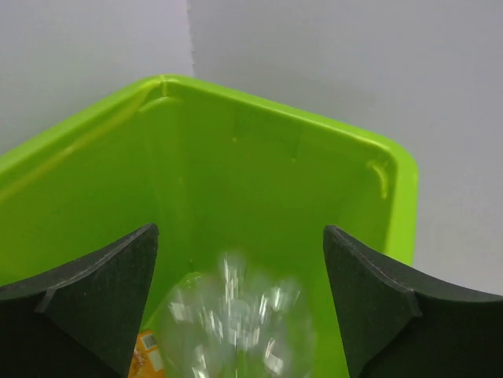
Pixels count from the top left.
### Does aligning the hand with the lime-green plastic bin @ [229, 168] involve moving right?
No.

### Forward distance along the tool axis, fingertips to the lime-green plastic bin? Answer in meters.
0.187

